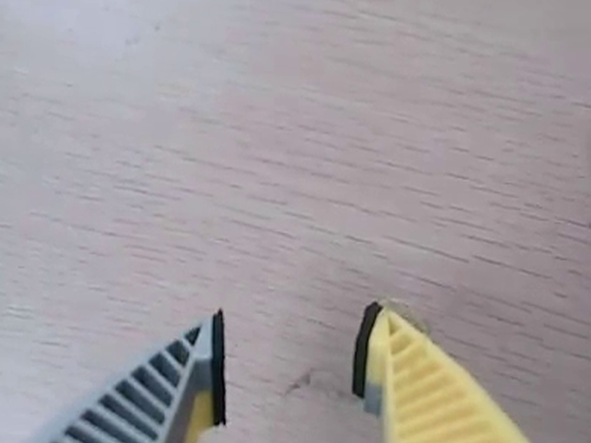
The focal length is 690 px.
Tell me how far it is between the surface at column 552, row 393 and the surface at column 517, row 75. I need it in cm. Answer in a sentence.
The distance separating the surface at column 552, row 393 and the surface at column 517, row 75 is roughly 7.6 cm.
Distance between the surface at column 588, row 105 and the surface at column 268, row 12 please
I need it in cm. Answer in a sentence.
Measured point to point, the surface at column 588, row 105 and the surface at column 268, row 12 are 8.1 cm apart.
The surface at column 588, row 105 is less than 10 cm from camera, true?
no
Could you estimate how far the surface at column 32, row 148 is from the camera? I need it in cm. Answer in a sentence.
The estimated depth of the surface at column 32, row 148 from the camera is 16.8 cm.
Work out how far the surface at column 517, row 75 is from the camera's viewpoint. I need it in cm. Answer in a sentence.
Along the camera's viewing axis, the surface at column 517, row 75 is 17.4 cm out.
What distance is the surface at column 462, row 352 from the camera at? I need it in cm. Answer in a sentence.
In this image, the depth of the surface at column 462, row 352 is roughly 16.5 cm.
